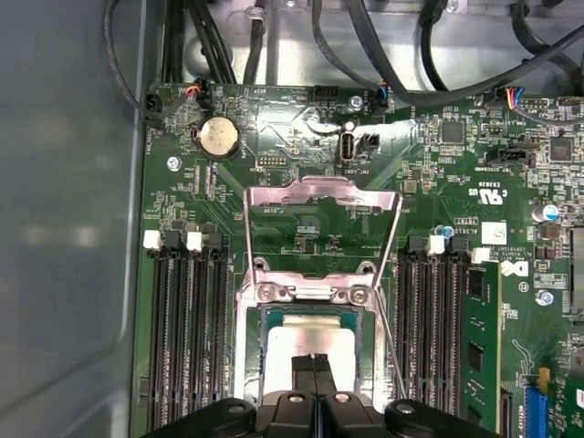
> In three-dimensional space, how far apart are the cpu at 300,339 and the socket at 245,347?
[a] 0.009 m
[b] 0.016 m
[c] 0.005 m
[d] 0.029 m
d
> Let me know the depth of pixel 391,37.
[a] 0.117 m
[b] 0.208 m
b
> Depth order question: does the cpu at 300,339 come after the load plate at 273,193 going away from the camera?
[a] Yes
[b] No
a
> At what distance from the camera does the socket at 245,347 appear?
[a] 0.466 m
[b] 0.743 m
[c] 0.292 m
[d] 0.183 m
d
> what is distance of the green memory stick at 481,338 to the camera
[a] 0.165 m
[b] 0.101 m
a
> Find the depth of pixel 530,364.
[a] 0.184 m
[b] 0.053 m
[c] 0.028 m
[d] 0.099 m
a
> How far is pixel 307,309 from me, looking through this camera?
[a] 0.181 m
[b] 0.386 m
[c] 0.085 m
a
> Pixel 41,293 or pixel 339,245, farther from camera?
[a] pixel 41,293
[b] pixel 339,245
b
